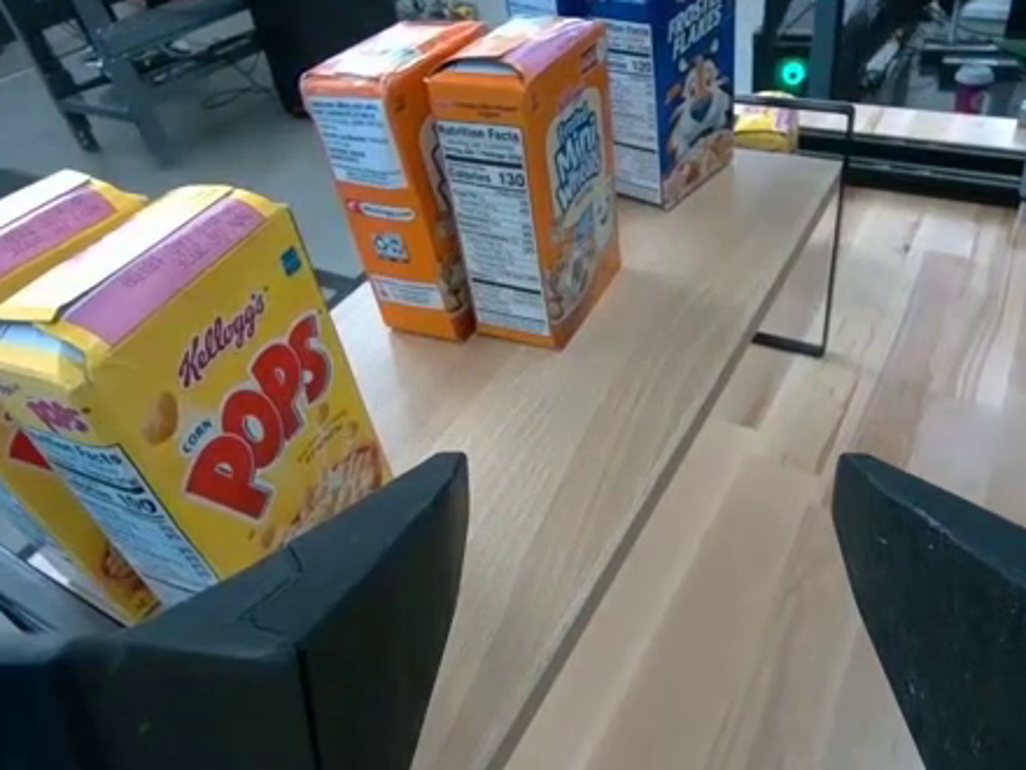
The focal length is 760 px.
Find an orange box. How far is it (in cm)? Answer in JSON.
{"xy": [362, 87], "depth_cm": 27.4}
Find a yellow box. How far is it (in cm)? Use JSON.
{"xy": [159, 360], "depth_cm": 17.4}
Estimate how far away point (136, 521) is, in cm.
19.1
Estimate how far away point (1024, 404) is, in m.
0.476
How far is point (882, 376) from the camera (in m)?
0.511
